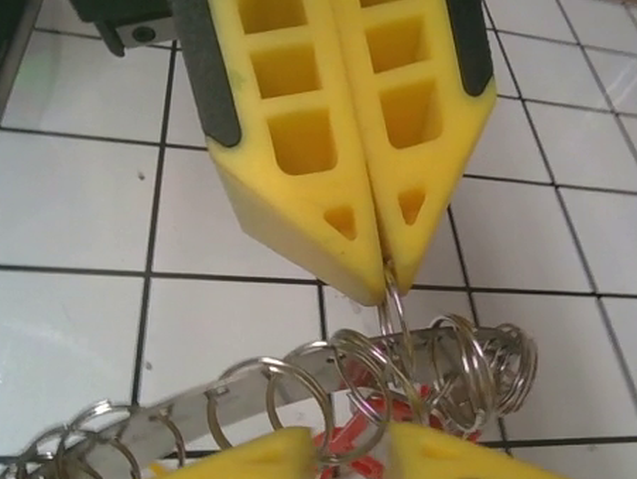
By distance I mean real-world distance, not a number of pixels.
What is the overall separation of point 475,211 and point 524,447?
16.8 cm

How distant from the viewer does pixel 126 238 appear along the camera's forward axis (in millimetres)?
329

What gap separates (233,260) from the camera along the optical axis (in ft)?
1.100

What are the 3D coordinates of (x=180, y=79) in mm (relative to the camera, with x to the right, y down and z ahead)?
(-100, -116, 412)

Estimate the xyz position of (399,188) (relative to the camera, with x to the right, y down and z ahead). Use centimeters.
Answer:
(1.4, -0.9, 9.4)

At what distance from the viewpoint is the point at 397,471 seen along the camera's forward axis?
0.245 feet

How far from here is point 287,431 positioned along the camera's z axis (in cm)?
8.5

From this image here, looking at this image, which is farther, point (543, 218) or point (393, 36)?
point (543, 218)

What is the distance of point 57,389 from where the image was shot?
274mm

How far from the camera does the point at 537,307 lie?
36.6 centimetres

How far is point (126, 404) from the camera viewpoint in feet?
0.907

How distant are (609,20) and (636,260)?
35.0cm

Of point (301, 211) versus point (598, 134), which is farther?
point (598, 134)

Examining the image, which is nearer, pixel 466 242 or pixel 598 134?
pixel 466 242

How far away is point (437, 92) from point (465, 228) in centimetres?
30.8

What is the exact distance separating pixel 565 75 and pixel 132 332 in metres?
0.463

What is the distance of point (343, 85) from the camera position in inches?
3.67

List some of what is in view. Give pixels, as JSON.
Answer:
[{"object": "keyring", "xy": [242, 392]}]
